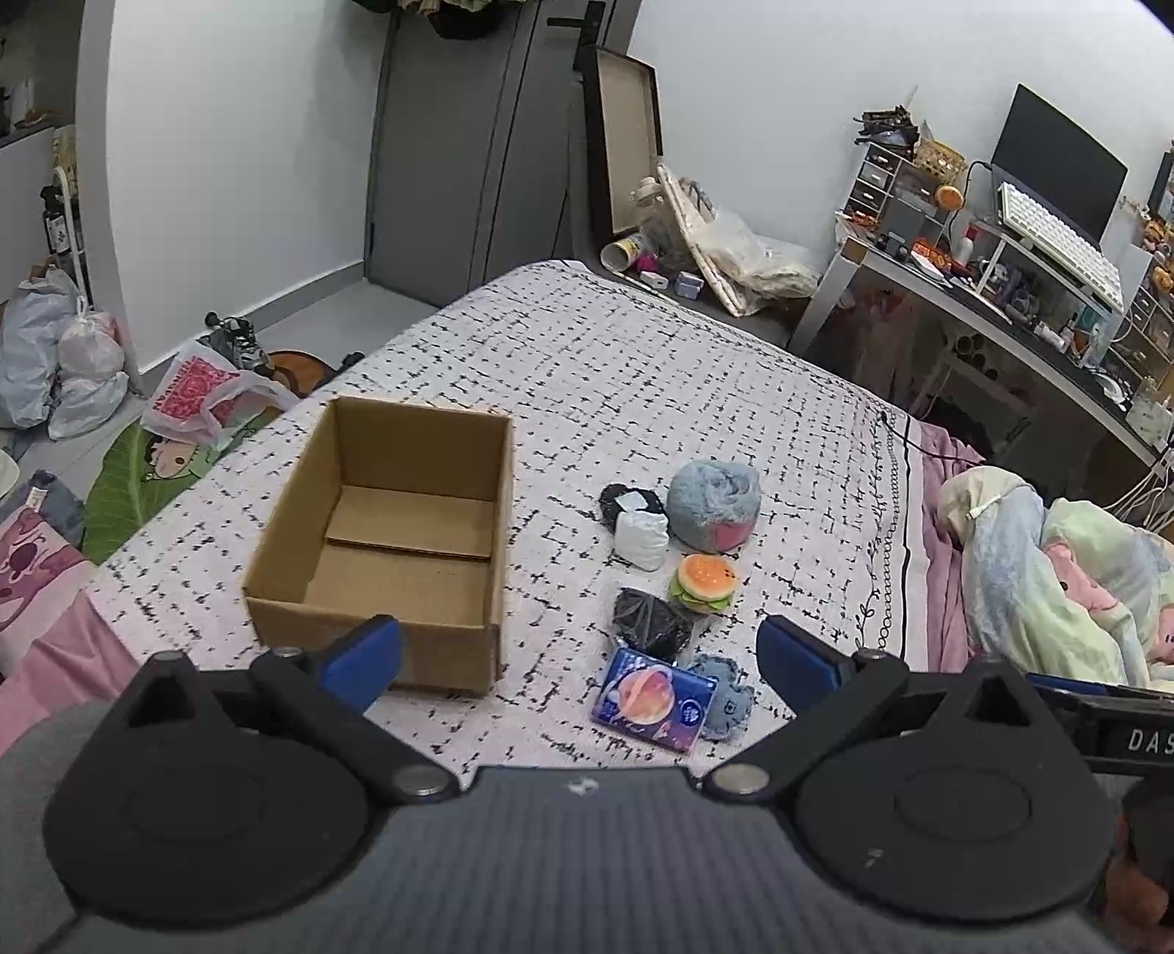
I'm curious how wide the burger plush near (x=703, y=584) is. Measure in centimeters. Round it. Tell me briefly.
Something like 5 cm.

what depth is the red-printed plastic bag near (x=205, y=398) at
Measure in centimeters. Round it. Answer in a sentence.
That's 98 cm.

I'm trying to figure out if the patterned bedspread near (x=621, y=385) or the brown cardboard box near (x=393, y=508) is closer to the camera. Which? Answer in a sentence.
The brown cardboard box is in front.

